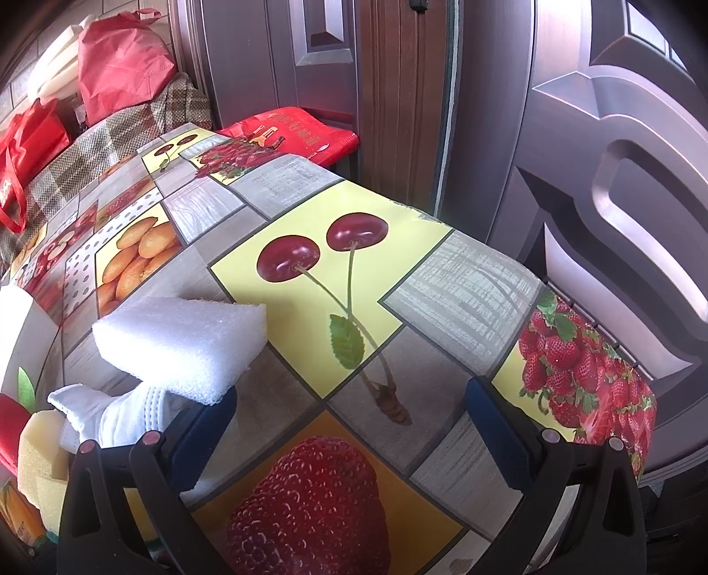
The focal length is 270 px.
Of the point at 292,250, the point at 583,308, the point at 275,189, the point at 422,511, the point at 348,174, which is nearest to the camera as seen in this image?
the point at 422,511

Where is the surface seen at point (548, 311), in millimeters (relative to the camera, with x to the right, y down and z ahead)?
(112, 7, 125)

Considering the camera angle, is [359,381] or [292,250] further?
[292,250]

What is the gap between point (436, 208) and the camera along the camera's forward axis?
0.320m

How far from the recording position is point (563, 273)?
1.064 ft

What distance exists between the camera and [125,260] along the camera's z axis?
18.1 centimetres

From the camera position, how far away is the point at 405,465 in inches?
3.64

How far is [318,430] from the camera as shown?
0.103 m

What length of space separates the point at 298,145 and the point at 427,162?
349 mm

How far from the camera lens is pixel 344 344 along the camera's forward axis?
126 mm

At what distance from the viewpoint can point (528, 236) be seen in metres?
0.351

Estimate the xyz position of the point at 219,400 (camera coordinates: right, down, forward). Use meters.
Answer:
(-0.050, 0.038, 0.090)

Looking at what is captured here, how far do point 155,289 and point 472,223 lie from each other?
1.458 ft

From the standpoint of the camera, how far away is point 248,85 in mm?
519

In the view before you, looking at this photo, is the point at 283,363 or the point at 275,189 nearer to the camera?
the point at 283,363

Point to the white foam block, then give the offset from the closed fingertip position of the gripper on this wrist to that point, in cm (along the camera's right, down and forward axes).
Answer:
[186,341], offset (-6.1, -2.1, -4.4)

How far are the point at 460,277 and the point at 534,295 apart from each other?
0.047 metres

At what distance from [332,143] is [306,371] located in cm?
50.2
